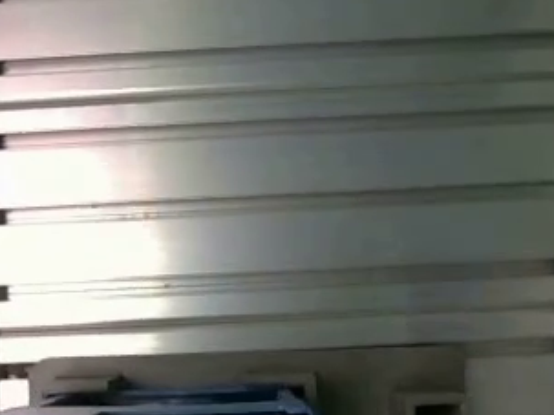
How far back from the lens is point <490, 6>, in inches? Return JSON. -> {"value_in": 15.7}
Please estimate how far the grey fixture located at <423, 406> lies from the ribbed metal bench located at <286, 88>. Give it in inches. Return JSON. -> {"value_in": 6.9}
How far off is the grey fixture located at <423, 406> from whoever took this picture, in inches? Return JSON. -> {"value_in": 12.9}
How far does the camera sit from the ribbed metal bench located at <286, 88>, in inches? Return JSON. -> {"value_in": 15.2}
Give me the depth of point <293, 372>. Give it in inches. Return JSON. -> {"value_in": 14.2}
Give the 3D distance separating point <511, 397> and point <319, 229>. Give it in inches. Return JSON. -> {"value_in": 5.1}
Tell me the distance from the viewpoint to point <319, 229>. Give it in inches. Return JSON. -> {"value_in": 14.8}
